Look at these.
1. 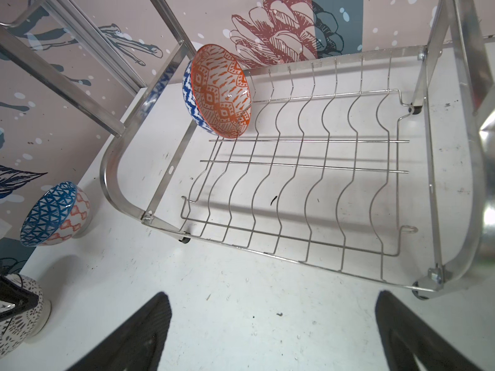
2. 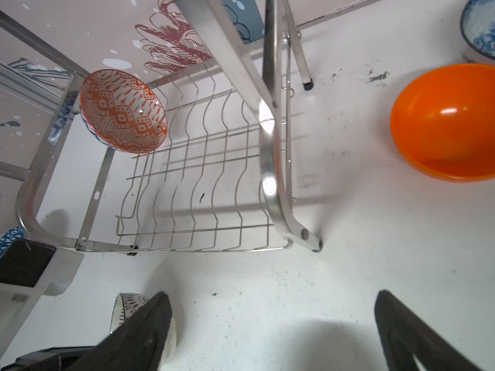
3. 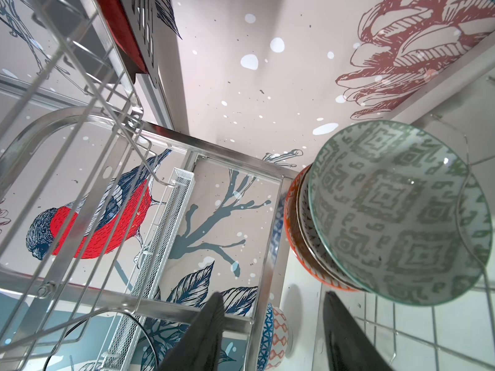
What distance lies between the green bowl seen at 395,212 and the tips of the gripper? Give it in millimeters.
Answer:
140 millimeters
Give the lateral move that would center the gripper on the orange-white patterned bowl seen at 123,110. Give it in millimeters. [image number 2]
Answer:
242 millimeters to the left
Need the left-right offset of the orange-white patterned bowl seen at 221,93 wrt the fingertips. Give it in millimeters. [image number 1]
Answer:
79 millimeters to the left
